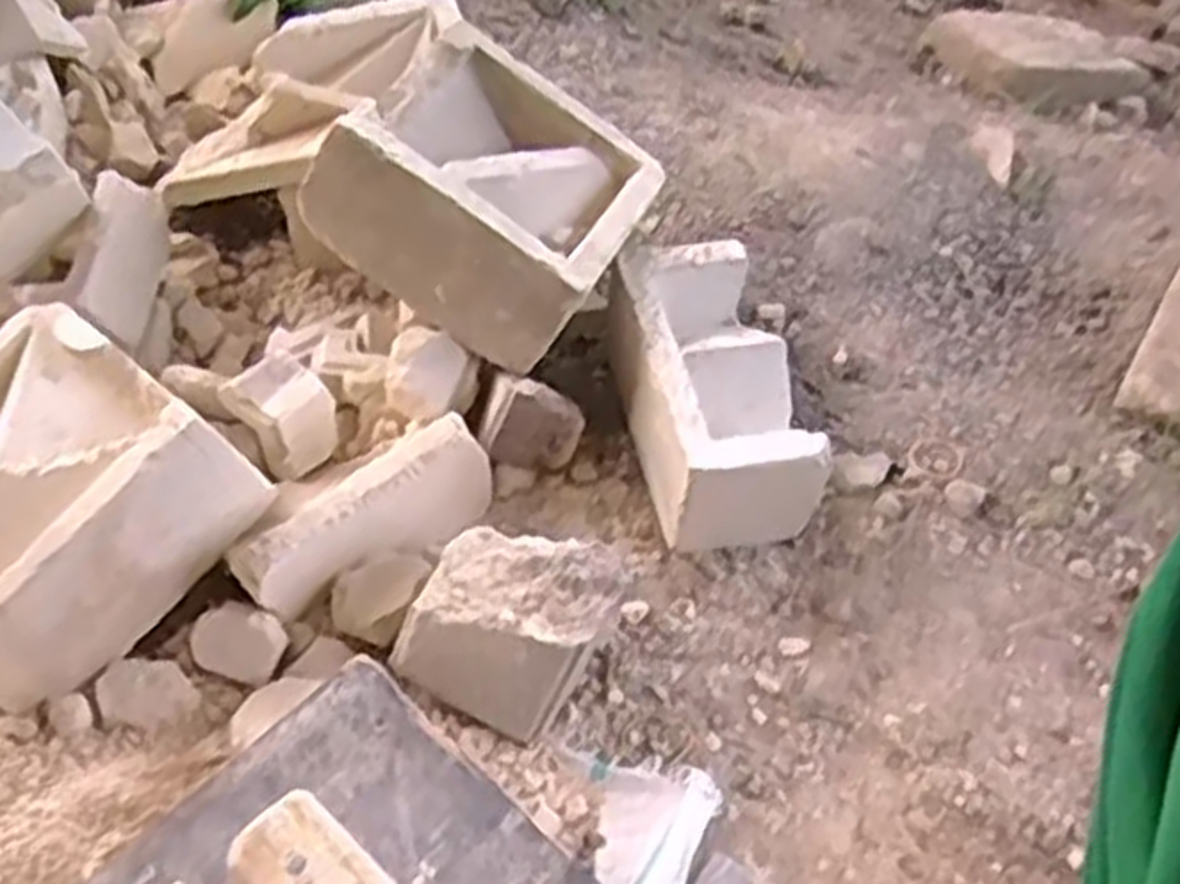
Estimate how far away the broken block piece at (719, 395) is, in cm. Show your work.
Edges: (671, 246), (766, 542)
True span ≈ 22.1 cm
Span in pixels = √((766 − 671)² + (542 − 246)²) = 311 px
Focal length ≈ 1200 px
Depth = focal length × true span ÷ span in pixels = 1200 × 22.1 ÷ 311 = 85.3 cm
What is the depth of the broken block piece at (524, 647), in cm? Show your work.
Edges: (598, 541), (492, 729)
True span ≈ 13.2 cm
Span in pixels = √((598 − 492)² + (729 − 541)²) = 216 px
Depth = focal length × true span ÷ span in pixels = 1200 × 13.2 ÷ 216 = 73.3 cm
